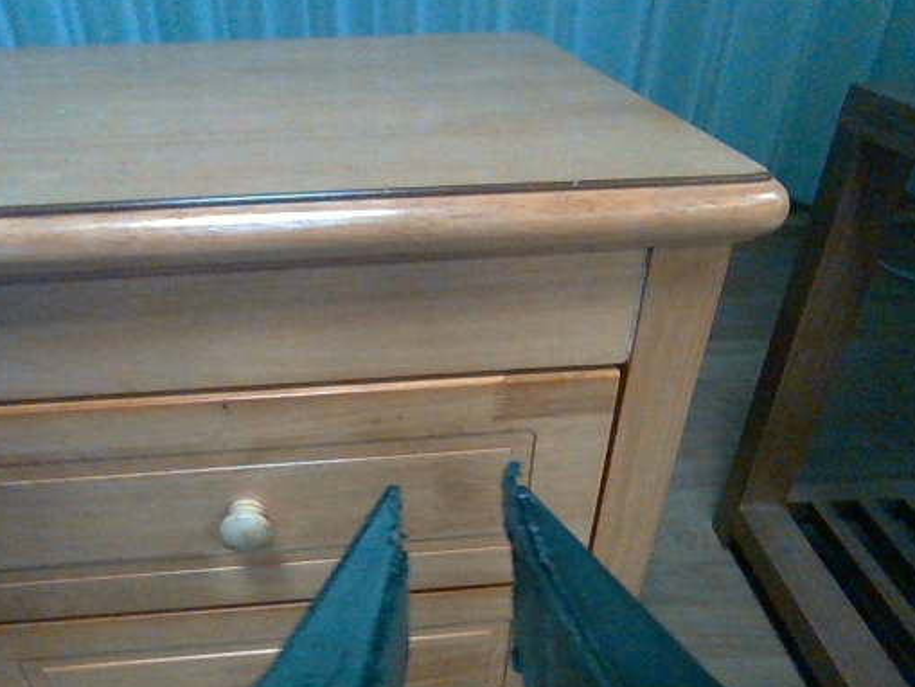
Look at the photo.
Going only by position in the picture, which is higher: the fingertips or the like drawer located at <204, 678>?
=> In the picture, the fingertips appear higher than the like drawer located at <204, 678>.
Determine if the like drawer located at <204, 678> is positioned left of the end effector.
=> Yes
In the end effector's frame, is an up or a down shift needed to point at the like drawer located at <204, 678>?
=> Shift down.
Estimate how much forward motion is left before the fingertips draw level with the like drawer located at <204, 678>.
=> Roughly 0.198 m ahead of the tips.
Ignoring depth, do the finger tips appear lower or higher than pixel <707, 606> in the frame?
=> In the frame, the finger tips appear higher than pixel <707, 606>.
